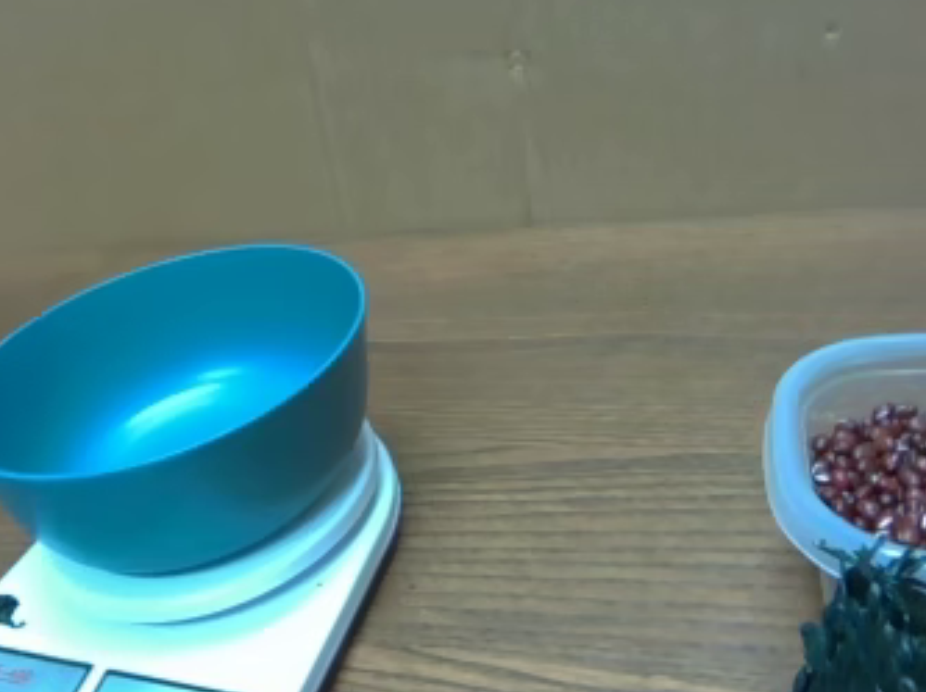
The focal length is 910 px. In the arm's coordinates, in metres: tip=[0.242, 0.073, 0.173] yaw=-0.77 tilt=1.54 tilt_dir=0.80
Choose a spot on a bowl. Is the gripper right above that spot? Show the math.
Bowl: pixel (154, 421)
Where the gripper would land: below the picture
Error right in the picture: about -0.142 m
Error up in the picture: about 0.279 m
Picture right, in the arm's axes = (cos(yaw), sin(yaw)) = (cos(-0.77), sin(-0.77)) = (0.718, -0.696)
Picture up, in the arm's axes = (-sin(yaw), cos(yaw)) = (0.696, 0.718)
Move = error right * picture right + error up * picture up = -0.142 * (0.718, -0.696) + 0.279 * (0.696, 0.718) = (0.092, 0.299) m
New position = tip + move = (0.242, 0.073) + (0.092, 0.299) = (0.334, 0.372) m
Length of the move = sqrt(0.092^2 + 0.299^2) = 0.313 m
Lined up (within 0.02 m)? 0.313 >= 0.02, so no
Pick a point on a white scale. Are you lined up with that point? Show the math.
White scale: pixel (154, 676)
Where the gripper would land: below the picture
Error right in the picture: about -0.117 m
Error up in the picture: about 0.147 m
Picture right, in the arm's axes = (cos(yaw), sin(yaw)) = (cos(-0.77), sin(-0.77)) = (0.718, -0.696)
Picture up, in the arm's axes = (-sin(yaw), cos(yaw)) = (0.696, 0.718)
Move = error right * picture right + error up * picture up = -0.117 * (0.718, -0.696) + 0.147 * (0.696, 0.718) = (0.018, 0.187) m
New position = tip + move = (0.242, 0.073) + (0.018, 0.187) = (0.260, 0.260) m
Length of the move = sqrt(0.018^2 + 0.187^2) = 0.188 m
Lined up (within 0.02 m)? 0.188 >= 0.02, so no
